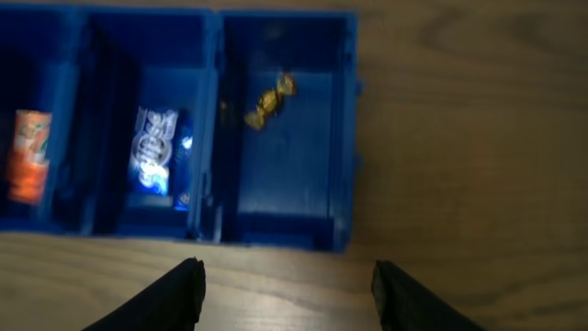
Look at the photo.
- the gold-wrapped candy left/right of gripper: left
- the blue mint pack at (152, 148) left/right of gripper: left
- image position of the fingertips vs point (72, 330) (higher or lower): higher
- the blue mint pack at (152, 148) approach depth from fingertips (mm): 156
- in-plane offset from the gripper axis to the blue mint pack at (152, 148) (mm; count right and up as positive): (-122, -32)
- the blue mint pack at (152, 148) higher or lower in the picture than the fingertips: higher
